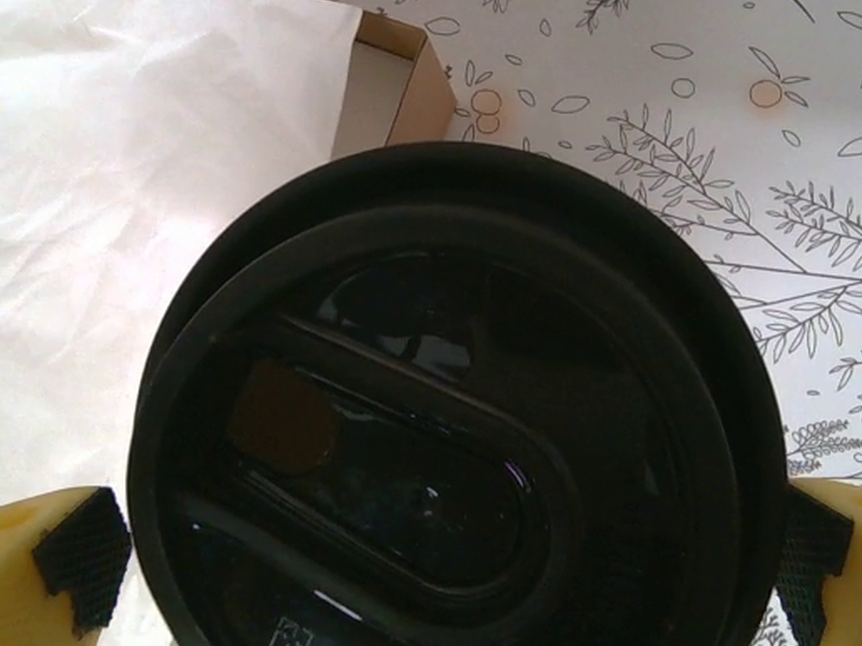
* **range to the black lid near x=450, y=433 from gripper tips (inches):** 1.0
